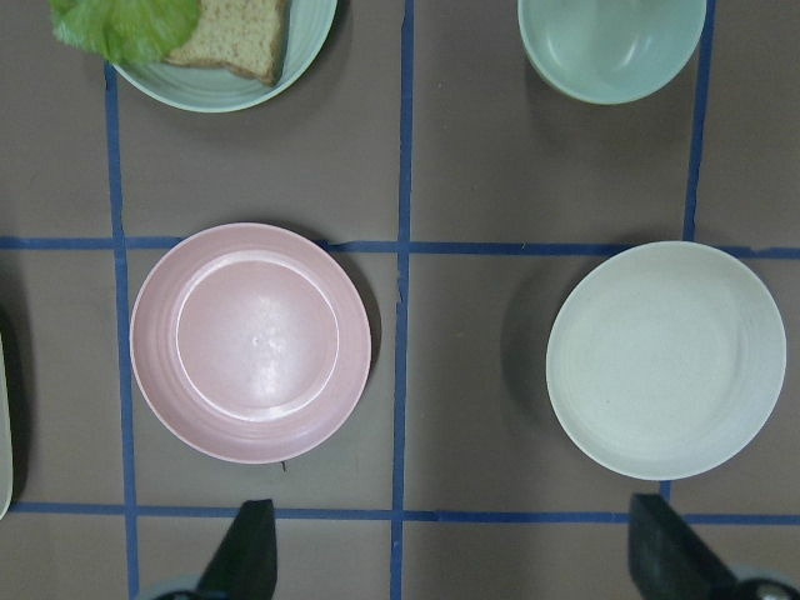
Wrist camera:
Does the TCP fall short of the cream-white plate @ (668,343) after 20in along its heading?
no

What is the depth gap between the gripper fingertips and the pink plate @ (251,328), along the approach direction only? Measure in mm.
347mm.

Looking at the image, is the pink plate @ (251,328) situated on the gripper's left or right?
I'm going with left.

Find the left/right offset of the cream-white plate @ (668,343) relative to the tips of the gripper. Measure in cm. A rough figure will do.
Looks like 21cm to the right.

